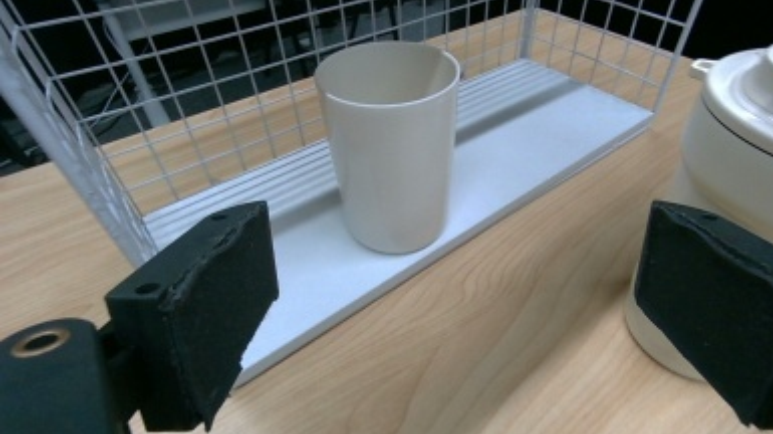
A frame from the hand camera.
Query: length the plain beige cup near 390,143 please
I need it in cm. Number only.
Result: 11.7
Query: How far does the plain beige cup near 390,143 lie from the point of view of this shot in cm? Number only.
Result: 20.7
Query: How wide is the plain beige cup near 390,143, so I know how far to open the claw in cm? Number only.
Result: 6.7
